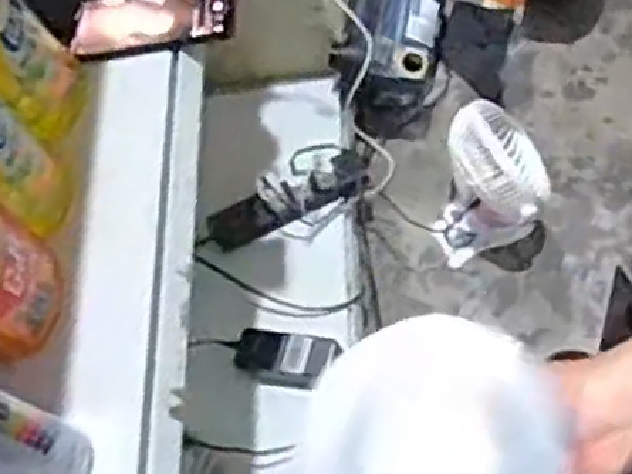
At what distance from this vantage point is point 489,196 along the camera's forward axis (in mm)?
1252

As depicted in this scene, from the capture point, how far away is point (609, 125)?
1461 millimetres

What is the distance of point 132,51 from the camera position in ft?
2.976

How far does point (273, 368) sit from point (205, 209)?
28.4 centimetres

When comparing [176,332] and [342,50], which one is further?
[342,50]

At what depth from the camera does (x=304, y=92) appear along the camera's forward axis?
1.469 metres

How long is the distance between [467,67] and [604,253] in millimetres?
412

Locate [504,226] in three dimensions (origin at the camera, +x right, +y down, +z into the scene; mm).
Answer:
(276, -15, 1356)

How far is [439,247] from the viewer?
4.662ft

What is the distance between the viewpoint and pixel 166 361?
789mm

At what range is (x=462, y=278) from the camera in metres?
1.395

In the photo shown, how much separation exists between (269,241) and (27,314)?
0.613 m

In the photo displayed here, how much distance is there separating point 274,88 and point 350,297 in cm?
35.7

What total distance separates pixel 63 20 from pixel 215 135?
499mm

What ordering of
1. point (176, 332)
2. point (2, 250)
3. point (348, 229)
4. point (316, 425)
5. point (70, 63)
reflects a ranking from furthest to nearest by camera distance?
point (348, 229)
point (70, 63)
point (176, 332)
point (2, 250)
point (316, 425)

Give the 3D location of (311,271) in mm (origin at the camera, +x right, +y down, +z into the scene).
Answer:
(0, 47, 1346)

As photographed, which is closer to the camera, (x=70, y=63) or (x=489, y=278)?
(x=70, y=63)

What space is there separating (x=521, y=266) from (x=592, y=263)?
10.5 centimetres

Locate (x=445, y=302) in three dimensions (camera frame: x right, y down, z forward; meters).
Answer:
(0.191, 0.095, 1.375)

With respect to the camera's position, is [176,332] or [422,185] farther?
[422,185]

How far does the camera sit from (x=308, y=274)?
1344 mm

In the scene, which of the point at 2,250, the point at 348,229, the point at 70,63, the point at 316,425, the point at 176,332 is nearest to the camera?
the point at 316,425

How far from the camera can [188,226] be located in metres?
0.835
